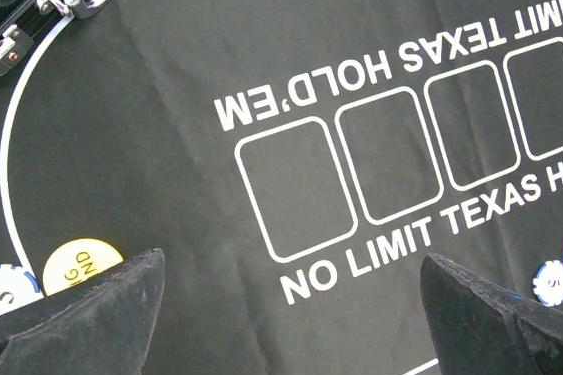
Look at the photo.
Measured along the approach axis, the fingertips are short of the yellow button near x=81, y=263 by 2.7 inches.
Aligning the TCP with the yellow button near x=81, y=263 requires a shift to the left.
